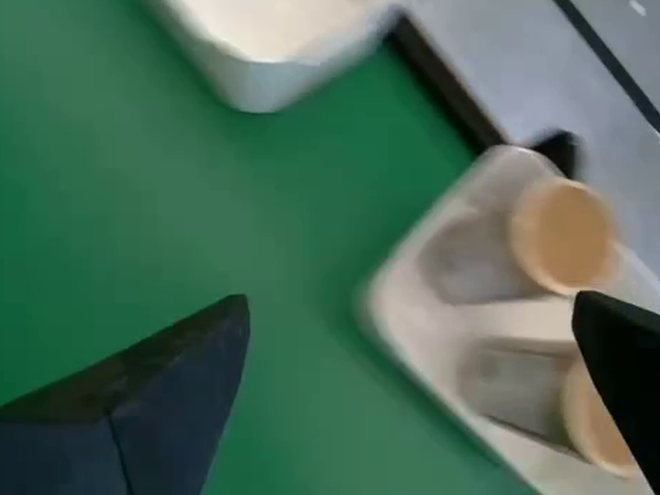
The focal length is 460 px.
Right now, the tan lid near (x=560, y=219) is 149 mm from the gripper tips.
To aim the arm at the small white tub near (x=270, y=37), jog it 75 mm left and 75 mm up.
